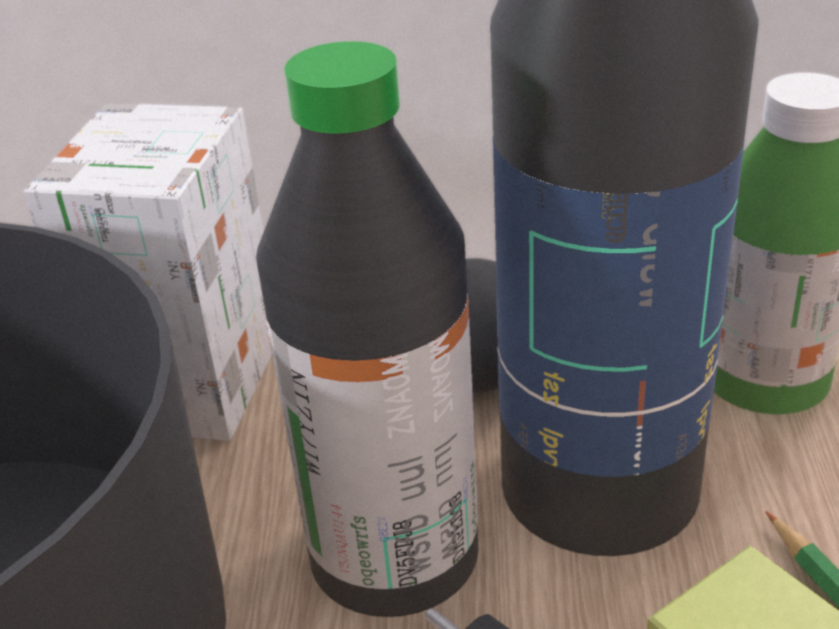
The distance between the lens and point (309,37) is 0.665 m.
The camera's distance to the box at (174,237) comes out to 0.403 m.
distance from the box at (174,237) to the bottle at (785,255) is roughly 0.223 m
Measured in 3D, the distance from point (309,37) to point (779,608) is 0.445 m.
